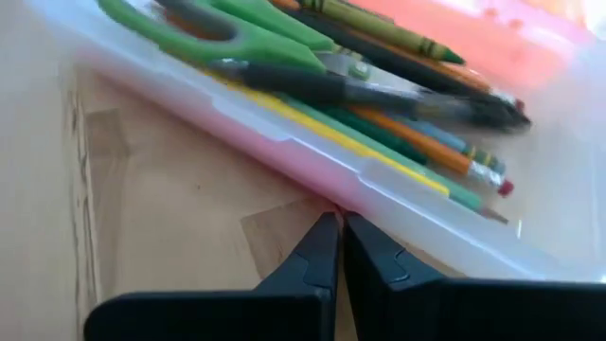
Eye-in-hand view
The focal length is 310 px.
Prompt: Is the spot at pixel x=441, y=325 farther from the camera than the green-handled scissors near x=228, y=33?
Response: No

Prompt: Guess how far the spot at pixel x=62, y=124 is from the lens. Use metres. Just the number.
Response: 0.130

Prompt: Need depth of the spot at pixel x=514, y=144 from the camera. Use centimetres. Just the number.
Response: 16.7

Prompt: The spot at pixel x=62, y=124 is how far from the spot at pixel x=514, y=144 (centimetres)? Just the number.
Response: 22.1

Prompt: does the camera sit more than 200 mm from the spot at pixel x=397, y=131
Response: No

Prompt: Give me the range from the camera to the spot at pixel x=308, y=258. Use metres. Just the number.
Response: 0.070

